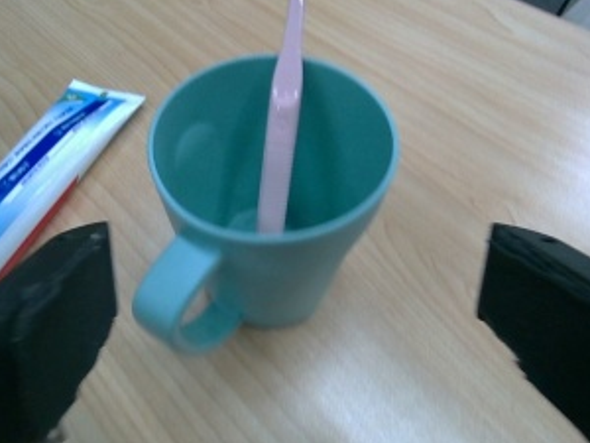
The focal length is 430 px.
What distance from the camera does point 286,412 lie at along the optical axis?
0.192 meters

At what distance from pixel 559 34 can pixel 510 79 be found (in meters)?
0.077

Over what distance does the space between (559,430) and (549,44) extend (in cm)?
28.6

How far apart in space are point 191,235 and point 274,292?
0.045m

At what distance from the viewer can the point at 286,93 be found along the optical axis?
0.165 metres

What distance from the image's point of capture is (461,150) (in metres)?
0.283

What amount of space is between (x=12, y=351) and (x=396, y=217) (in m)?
0.219

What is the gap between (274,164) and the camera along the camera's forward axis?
0.172 m

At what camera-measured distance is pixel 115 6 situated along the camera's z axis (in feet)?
1.181

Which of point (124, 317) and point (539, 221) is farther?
point (539, 221)

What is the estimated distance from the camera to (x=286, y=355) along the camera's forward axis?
0.206 meters

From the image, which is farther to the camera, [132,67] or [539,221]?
[132,67]

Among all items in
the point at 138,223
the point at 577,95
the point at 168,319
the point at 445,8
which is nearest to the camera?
the point at 168,319

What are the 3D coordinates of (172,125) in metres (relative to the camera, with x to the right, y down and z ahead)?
(-0.047, -0.037, 0.160)

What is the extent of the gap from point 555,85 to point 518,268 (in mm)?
298

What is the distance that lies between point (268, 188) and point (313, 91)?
1.72 inches

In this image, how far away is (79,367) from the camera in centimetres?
7.5

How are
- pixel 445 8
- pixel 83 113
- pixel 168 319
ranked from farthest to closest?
pixel 445 8, pixel 83 113, pixel 168 319

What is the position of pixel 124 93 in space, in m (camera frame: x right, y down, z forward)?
(-0.120, -0.090, 0.291)

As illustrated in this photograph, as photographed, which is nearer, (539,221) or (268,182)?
(268,182)

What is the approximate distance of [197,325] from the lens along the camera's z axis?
0.177m

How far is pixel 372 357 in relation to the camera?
208 mm

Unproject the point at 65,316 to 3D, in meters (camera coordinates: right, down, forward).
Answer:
(-0.039, 0.016, 0.070)
